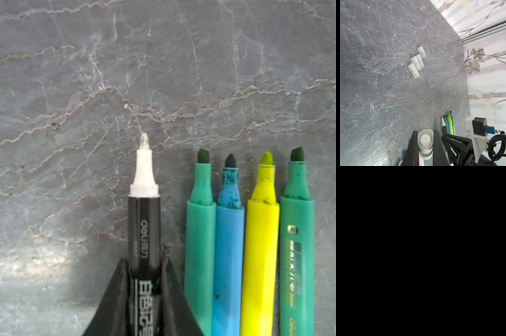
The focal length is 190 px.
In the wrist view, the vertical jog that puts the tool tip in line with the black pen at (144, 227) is 0.028 m up.
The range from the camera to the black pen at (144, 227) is 0.080 m.
